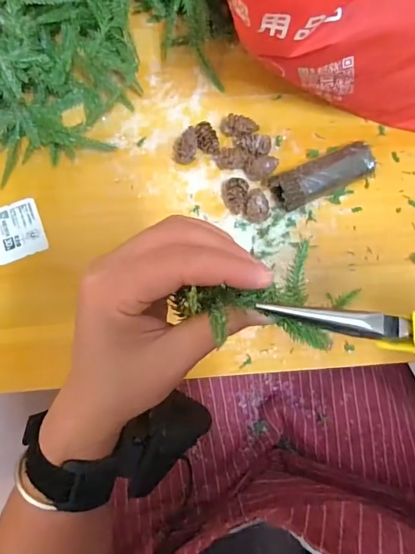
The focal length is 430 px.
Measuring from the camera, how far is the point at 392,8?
344 millimetres

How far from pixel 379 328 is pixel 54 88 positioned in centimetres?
40.4

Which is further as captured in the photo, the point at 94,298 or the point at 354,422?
the point at 354,422

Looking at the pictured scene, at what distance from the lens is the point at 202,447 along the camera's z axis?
415 mm

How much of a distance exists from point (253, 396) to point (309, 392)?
0.06 m

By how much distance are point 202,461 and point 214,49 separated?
0.45 meters

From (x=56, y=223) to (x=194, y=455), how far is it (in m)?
0.26

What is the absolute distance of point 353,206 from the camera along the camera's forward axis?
0.43 m

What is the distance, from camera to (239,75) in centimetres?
47.6

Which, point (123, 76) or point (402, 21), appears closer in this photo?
point (402, 21)

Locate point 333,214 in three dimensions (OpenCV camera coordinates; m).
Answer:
(0.130, -0.064, 0.432)

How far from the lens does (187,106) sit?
464 millimetres

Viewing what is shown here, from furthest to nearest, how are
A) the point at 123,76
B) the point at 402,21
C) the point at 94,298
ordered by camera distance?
the point at 123,76
the point at 402,21
the point at 94,298

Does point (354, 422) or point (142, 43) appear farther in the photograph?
point (142, 43)

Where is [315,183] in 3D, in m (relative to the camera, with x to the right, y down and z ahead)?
(0.107, -0.092, 0.415)

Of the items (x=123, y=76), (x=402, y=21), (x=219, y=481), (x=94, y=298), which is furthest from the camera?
(x=123, y=76)

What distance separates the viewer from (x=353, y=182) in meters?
0.43

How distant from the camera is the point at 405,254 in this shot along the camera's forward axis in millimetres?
424

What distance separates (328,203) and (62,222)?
27.1 cm

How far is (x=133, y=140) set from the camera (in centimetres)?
45.1

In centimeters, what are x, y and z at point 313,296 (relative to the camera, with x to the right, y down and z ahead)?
(10.3, 1.9, 40.7)

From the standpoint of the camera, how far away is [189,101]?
1.529 feet

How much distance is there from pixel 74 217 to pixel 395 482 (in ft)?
1.33
